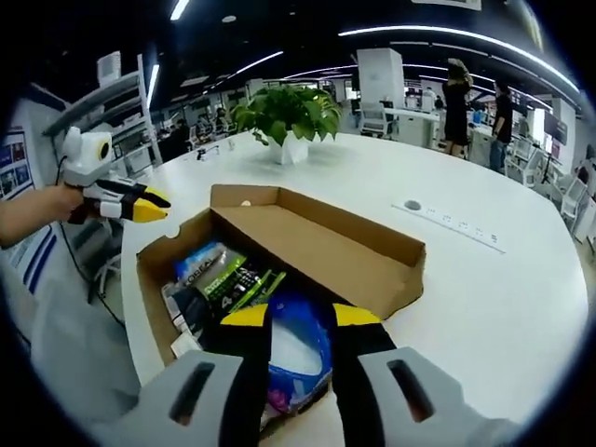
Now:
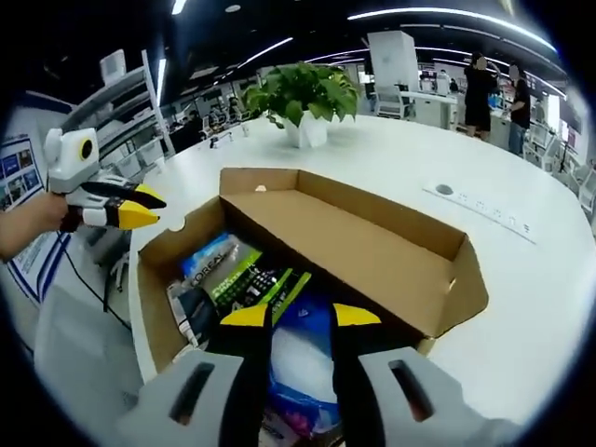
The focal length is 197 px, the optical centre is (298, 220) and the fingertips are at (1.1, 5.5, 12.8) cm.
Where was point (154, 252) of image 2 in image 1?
[153, 254]
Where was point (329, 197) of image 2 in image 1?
[304, 212]
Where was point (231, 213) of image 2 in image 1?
[220, 224]
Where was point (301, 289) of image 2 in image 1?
[277, 284]
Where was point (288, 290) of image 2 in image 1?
[268, 286]
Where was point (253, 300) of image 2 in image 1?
[239, 294]
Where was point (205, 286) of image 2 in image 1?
[197, 285]
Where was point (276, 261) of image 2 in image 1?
[258, 263]
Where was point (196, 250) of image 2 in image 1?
[188, 255]
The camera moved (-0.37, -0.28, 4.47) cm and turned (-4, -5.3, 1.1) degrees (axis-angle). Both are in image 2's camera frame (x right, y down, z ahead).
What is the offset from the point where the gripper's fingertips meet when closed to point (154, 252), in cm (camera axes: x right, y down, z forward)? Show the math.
Same point in image 1: (153, 254)
Lens distortion: too large to triangulate
Depth ~ 21.9 cm
Right of the camera ~ -20.3 cm
Down from the camera ~ 4.6 cm
From the fingertips = (right, down, depth) - fingertips = (-20.3, 4.6, 21.9) - (1.1, 5.5, 12.8) = (-21.4, -0.9, 9.1) cm
Between the fingers? no
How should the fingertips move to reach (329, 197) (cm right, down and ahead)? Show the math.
Same point in image 1: (304, 212)
Lens distortion: small
Corrected for the turn = (304, 212) rotated by (4, 5.3, -1.1) degrees = (322, 198)
Parallax in x = 322 - 329 = -7 px, too small to triangulate
Depth ~ 31.3 cm
Right of the camera = (x - centre x) * depth / focal length = (329 - 298) * 31.3 / 197 = 4.9 cm
Down from the camera = (y - centre y) * depth / focal length = (197 - 220) * 31.3 / 197 = -3.7 cm
From the fingertips = (right, down, depth) - fingertips = (4.9, -3.7, 31.3) - (1.1, 5.5, 12.8) = (3.8, -9.2, 18.5) cm
Between the fingers? no
